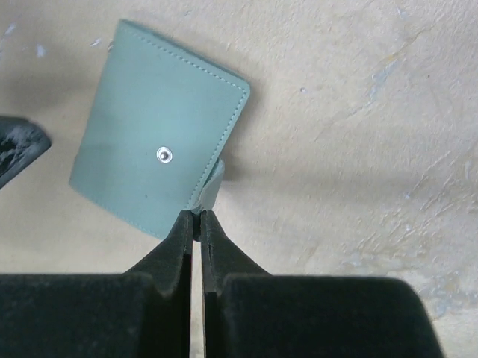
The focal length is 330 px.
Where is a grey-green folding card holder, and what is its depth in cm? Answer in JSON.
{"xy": [169, 100], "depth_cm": 17.3}
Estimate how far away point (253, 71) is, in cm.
16.8
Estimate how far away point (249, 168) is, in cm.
18.6
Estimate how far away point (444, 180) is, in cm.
16.5
